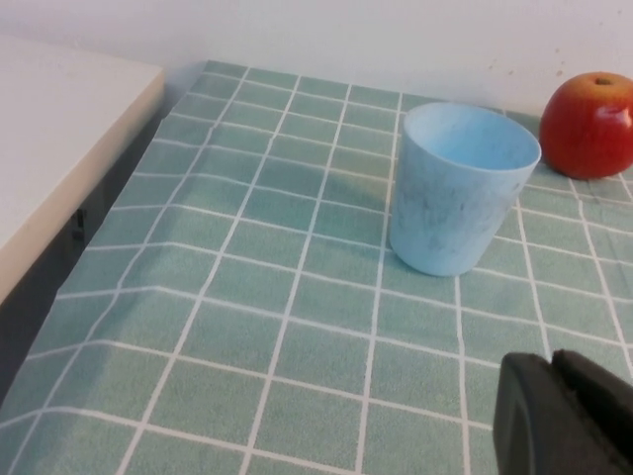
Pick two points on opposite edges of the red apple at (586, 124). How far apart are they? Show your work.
True span ≈ 8.8 cm
Opposite edges: (586, 73), (586, 179)
Span in the image = 179 - 73 = 106 px
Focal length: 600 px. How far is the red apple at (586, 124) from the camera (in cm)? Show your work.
Distance from the camera = focal length × true span / span in the image = 600 × 8.8 / 106 = 49.8 cm
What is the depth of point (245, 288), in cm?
36.6
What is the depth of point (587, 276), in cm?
41.8
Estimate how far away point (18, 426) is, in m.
0.275
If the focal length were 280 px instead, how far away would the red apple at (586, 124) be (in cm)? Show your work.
Distance from the camera = focal length × true span / span in the image = 280 × 8.8 / 106 = 23.2 cm
